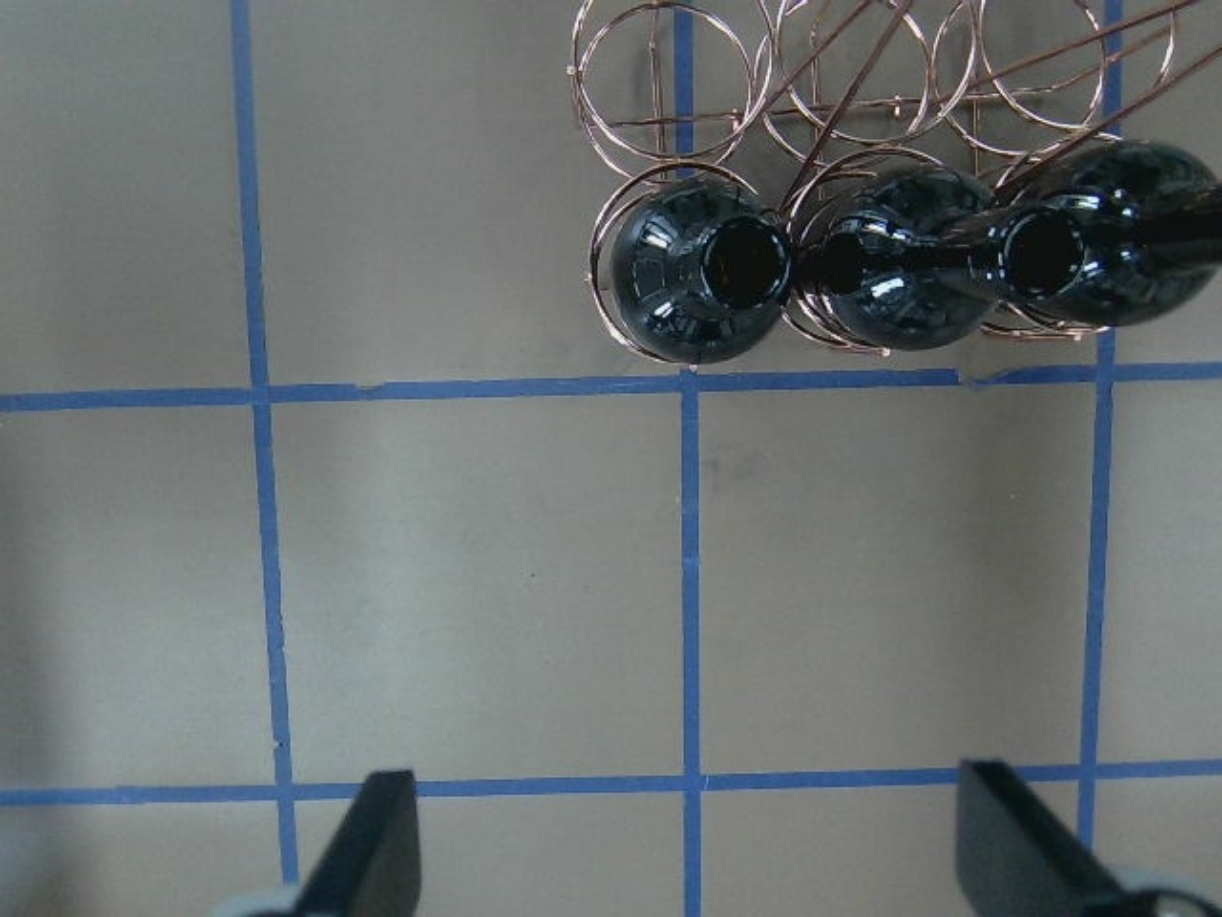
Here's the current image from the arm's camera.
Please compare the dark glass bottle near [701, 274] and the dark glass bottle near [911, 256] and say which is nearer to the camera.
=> dark glass bottle near [701, 274]
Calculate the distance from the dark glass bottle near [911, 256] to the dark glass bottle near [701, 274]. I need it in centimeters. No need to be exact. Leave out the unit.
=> 10
